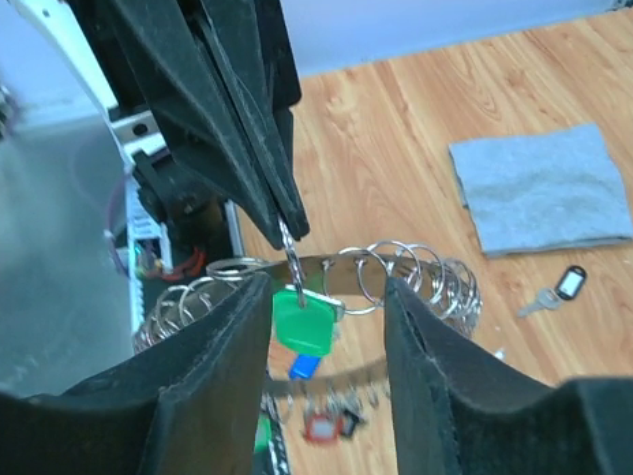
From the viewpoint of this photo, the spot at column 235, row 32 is 16.7 centimeters away.
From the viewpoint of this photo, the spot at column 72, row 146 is 73.8 centimeters away.
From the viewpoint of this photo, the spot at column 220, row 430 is 9.0 centimeters away.
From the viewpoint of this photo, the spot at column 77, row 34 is 47.5 centimeters away.
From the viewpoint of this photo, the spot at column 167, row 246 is 63.3 centimeters away.
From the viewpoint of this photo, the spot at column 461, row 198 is 63.8 centimeters away.
